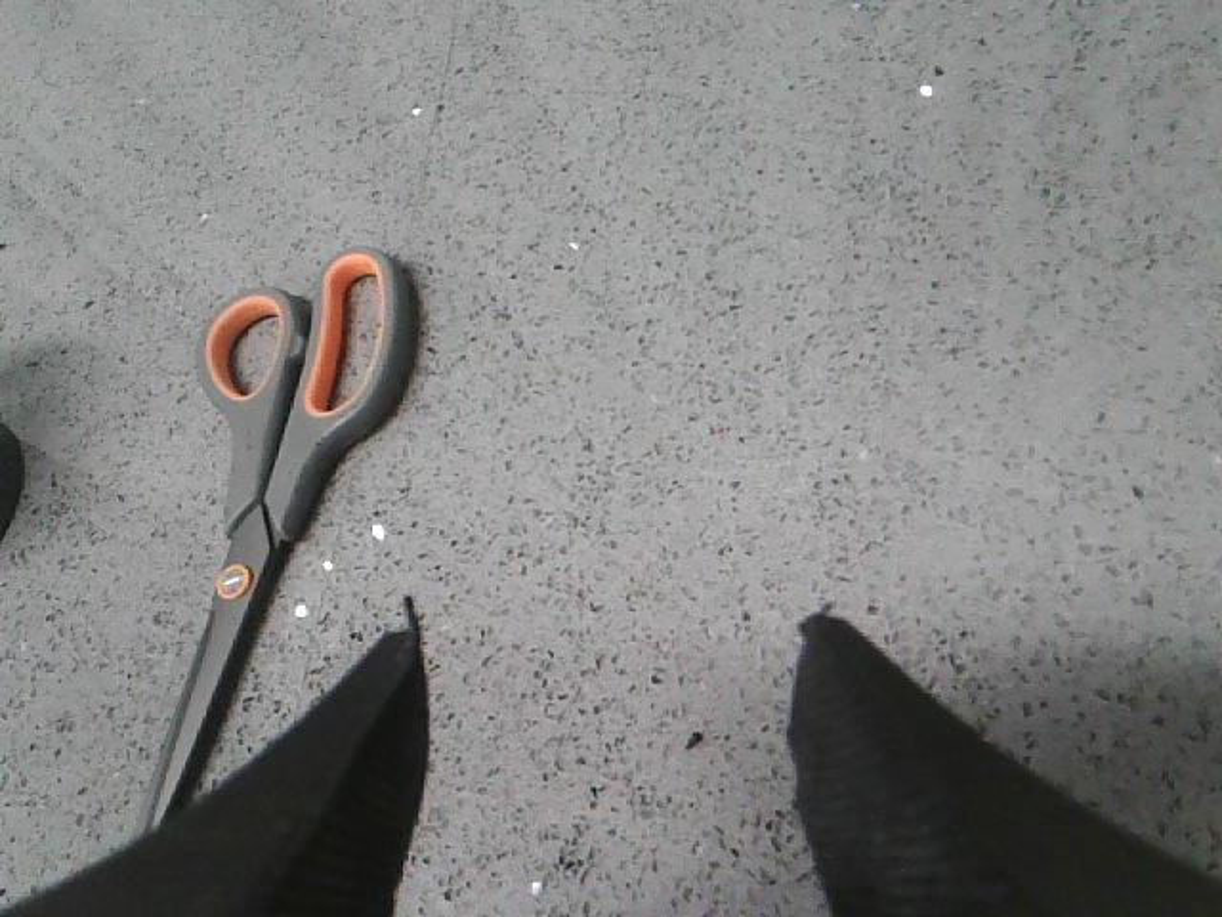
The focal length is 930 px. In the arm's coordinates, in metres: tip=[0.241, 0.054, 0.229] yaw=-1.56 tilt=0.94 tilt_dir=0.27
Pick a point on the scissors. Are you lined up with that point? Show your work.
Scissors: pixel (287, 425)
Spot straight below the gripper: (794, 823)
Error right in the picture ~ -0.141 m
Error up in the picture ~ 0.125 m
Picture right, in the arm's axes = (cos(yaw), sin(yaw)) = (cos(-1.56), sin(-1.56)) = (0.011, -1.000)
Picture up, in the arm's axes = (-sin(yaw), cos(yaw)) = (1.000, 0.011)
Move = error right * picture right + error up * picture up = -0.141 * (0.011, -1.000) + 0.125 * (1.000, 0.011) = (0.123, 0.142) m
Target = tip + move = (0.241, 0.054) + (0.123, 0.142) = (0.364, 0.196) m
Length of the move = sqrt(0.123**2 + 0.142**2) = 0.188 m
Lined up (within 0.02 m)? 0.188 >= 0.02, so no
